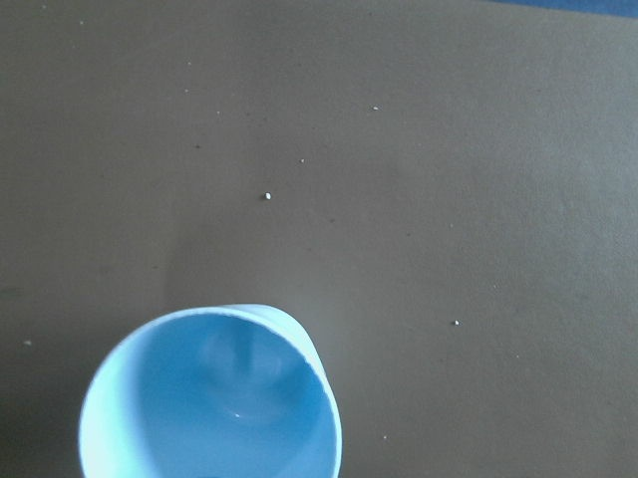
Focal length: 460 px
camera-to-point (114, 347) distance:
216 mm.
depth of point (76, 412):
216 mm.
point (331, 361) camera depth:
214 mm.
